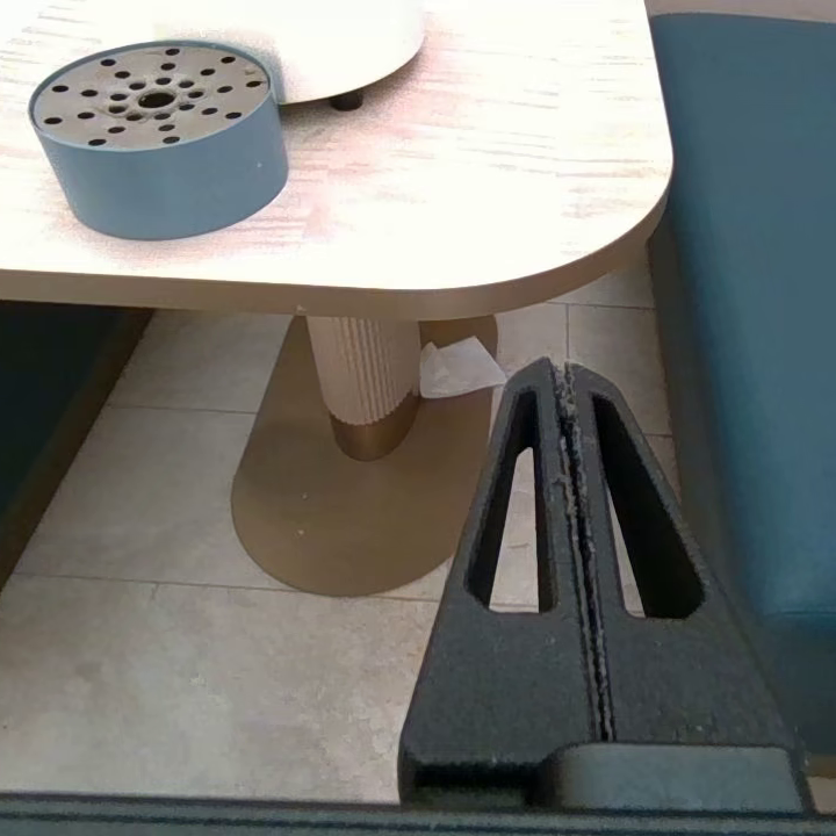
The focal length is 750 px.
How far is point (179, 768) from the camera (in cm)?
90.9
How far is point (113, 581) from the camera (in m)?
1.052
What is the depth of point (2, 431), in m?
0.988
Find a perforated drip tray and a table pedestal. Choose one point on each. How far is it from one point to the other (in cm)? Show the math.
Perforated drip tray: at (153, 94), depth ≈ 38.7 cm
Table pedestal: at (360, 466), depth ≈ 120.7 cm
Difference across the image ≈ 24.7 cm
Depth difference = 120.7 − 38.7 = 82.0 cm
Distance = √(difference across the image² + depth difference²) = √(24.7² + 82.0²) = 85.6 cm
